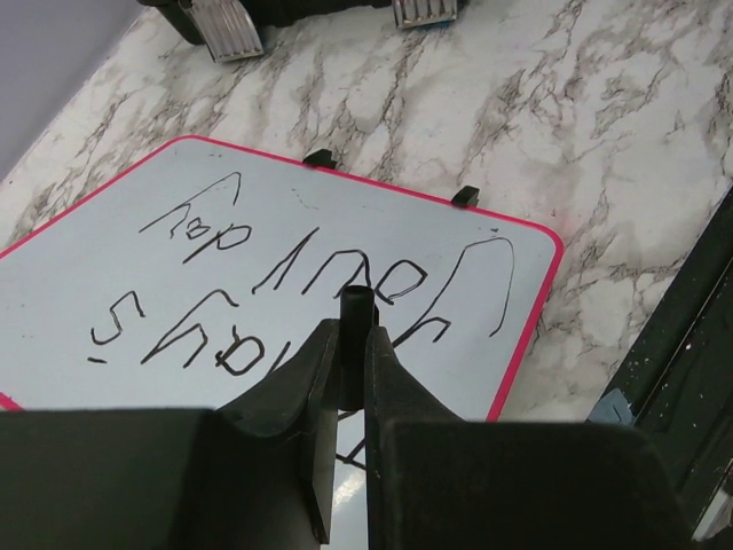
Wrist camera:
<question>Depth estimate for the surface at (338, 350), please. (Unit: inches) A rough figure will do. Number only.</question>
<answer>5</answer>
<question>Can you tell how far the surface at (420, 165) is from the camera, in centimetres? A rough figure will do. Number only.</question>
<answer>44</answer>
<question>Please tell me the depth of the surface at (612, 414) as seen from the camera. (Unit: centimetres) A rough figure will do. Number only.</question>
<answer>35</answer>
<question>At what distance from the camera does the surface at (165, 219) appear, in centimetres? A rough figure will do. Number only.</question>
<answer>39</answer>
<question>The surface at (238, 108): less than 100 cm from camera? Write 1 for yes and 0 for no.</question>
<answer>1</answer>
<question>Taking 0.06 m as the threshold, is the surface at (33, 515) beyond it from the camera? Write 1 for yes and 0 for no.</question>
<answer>0</answer>
